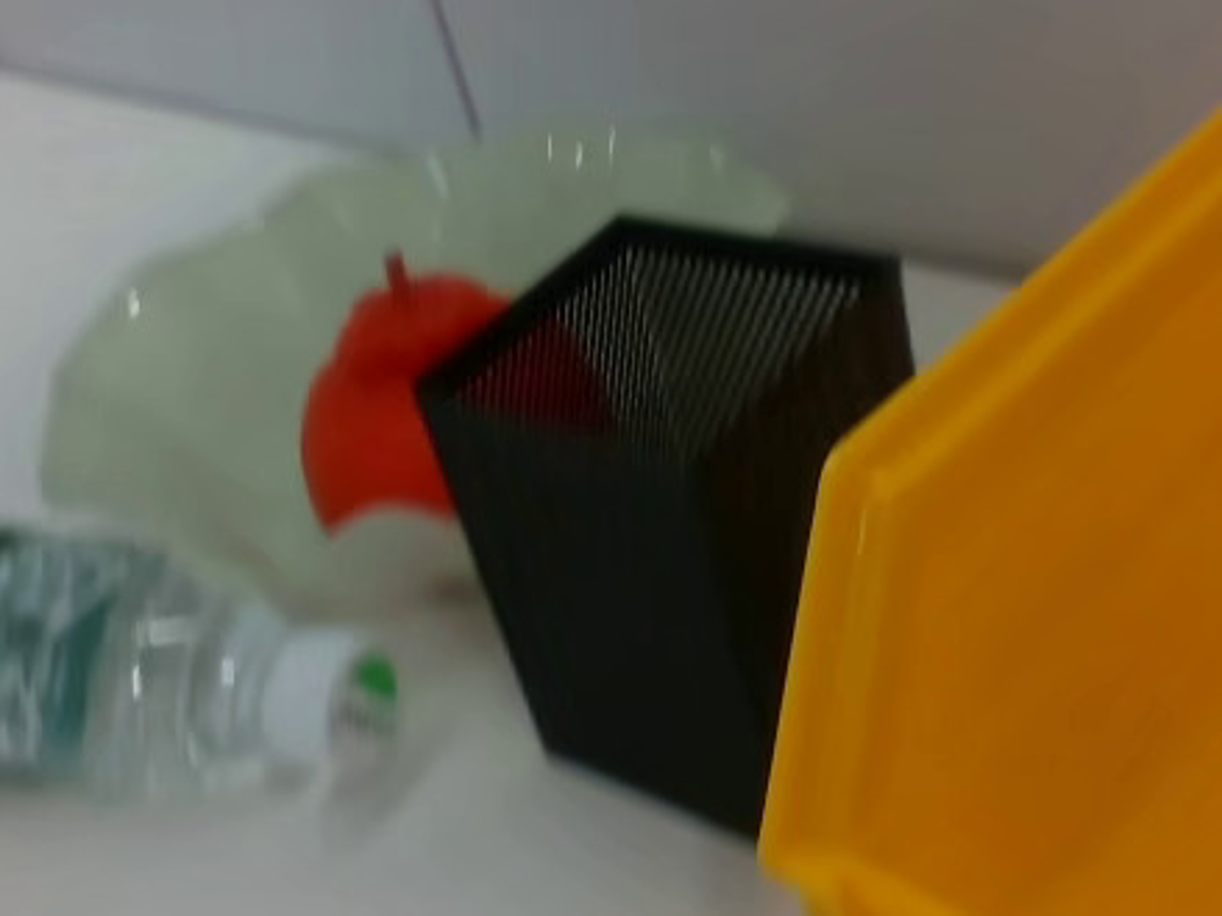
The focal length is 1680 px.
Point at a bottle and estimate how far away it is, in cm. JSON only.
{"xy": [48, 661], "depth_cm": 39.6}
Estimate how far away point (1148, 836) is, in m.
0.337
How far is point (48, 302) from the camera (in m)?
0.672
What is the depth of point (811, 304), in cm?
35.1
